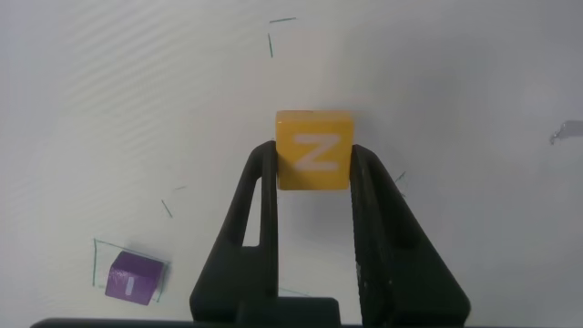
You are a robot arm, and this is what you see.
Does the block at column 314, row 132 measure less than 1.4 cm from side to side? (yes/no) no
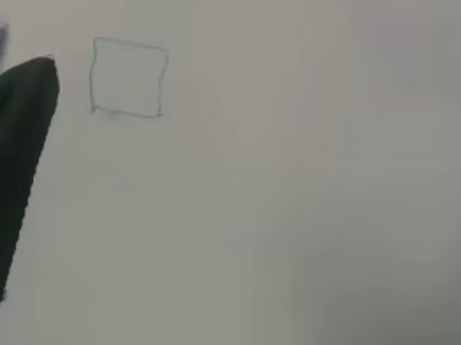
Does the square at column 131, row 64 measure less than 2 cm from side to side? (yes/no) no
